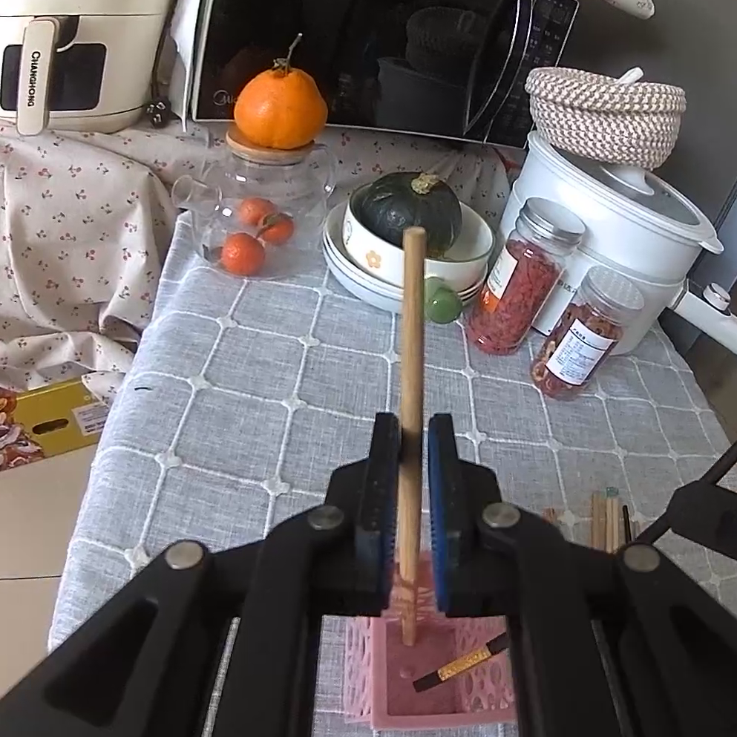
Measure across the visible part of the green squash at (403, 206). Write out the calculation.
True size ≈ 10.7 cm
Edge pixels: (357, 191), (461, 226)
Apparent size = √((461 − 357)² + (226 − 191)²) = 110 px
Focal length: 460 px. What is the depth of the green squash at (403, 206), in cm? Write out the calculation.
Depth = focal length × true size / apparent size = 460 × 10.7 / 110 = 44.7 cm
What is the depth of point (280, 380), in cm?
34.0
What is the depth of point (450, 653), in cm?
21.2
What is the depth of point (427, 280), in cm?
40.1
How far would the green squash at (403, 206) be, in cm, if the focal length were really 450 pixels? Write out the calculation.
Depth = focal length × true size / apparent size = 450 × 10.7 / 110 = 43.8 cm
